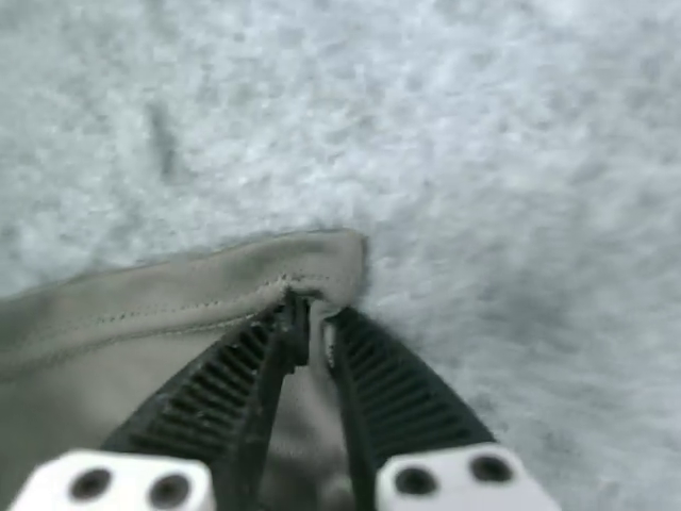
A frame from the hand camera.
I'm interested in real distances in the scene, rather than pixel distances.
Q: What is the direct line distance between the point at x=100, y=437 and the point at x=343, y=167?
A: 0.105 m
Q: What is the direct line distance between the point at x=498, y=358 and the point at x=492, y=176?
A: 0.048 m
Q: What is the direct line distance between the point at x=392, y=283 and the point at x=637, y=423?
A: 0.078 m
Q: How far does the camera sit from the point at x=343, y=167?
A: 0.110 m
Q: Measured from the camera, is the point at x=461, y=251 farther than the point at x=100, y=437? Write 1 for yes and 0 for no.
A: 0
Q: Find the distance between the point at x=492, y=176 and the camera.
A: 0.109 m
